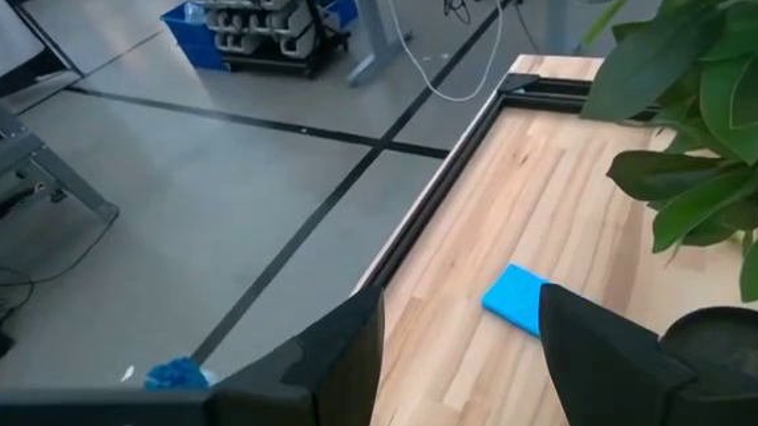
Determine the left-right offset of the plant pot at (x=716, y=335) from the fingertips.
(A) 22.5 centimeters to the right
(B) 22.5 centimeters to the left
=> A
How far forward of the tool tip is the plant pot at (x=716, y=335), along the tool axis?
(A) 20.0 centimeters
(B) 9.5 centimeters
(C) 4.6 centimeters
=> A
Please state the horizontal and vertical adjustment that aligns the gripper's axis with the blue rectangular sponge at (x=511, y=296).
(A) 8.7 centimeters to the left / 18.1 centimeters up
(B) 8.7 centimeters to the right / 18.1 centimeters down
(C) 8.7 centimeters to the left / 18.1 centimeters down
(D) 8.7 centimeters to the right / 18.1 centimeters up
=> B
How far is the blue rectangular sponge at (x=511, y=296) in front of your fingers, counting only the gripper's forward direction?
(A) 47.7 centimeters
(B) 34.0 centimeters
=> B
